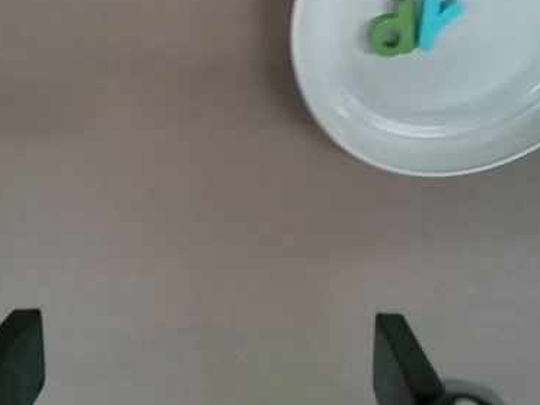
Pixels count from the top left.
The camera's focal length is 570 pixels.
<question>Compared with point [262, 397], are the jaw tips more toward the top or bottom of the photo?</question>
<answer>top</answer>
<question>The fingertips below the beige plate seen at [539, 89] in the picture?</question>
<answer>yes</answer>
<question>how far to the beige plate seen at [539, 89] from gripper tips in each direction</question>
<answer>19.0 centimetres right, 5.7 centimetres up, 18.7 centimetres forward</answer>
